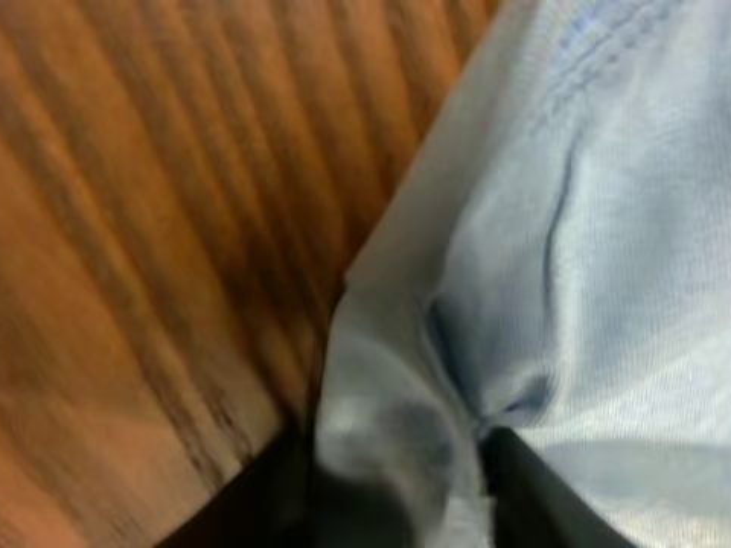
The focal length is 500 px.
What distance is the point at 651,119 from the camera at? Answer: 7.4 centimeters
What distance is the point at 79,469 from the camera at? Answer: 9.7 centimeters
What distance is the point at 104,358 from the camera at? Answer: 8.8 centimeters
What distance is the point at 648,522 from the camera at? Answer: 10.8 centimeters
